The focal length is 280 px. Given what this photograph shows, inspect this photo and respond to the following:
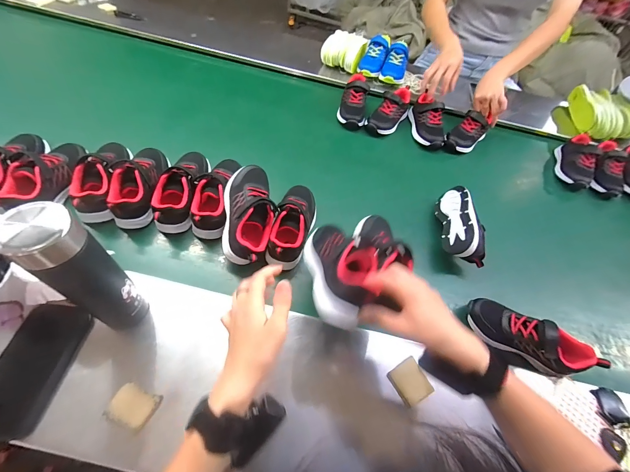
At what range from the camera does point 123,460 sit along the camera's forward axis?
0.439 m

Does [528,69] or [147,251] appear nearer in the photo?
[147,251]

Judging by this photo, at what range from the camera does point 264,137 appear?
30.76 inches

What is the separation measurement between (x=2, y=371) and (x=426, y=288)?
576mm

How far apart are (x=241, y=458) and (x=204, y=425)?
0.236 feet

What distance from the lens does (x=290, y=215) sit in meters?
0.550

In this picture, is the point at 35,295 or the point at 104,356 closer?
the point at 35,295

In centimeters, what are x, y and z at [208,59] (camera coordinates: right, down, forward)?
(-33.3, -55.1, 87.9)

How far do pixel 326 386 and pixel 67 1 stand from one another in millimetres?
1406

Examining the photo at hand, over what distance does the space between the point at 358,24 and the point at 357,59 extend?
45.30 inches

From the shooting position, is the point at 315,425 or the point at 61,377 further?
the point at 315,425

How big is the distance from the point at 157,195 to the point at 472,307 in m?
0.616

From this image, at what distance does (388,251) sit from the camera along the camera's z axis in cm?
40.5

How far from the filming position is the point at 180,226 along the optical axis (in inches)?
21.87

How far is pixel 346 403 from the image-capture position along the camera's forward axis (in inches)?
19.92

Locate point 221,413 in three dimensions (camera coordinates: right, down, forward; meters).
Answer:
(-0.089, 0.171, 0.270)

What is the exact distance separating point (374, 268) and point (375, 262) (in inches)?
0.42

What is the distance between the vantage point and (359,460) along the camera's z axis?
462 mm

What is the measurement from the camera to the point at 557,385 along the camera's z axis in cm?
46.6

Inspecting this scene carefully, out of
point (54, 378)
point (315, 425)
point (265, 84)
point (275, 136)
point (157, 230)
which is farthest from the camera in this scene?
point (265, 84)

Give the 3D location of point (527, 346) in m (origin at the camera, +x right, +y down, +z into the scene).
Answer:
(0.354, 0.184, 0.470)

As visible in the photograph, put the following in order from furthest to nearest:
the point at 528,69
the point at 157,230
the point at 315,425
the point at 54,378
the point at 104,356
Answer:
the point at 528,69, the point at 157,230, the point at 315,425, the point at 104,356, the point at 54,378

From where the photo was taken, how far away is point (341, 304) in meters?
0.353
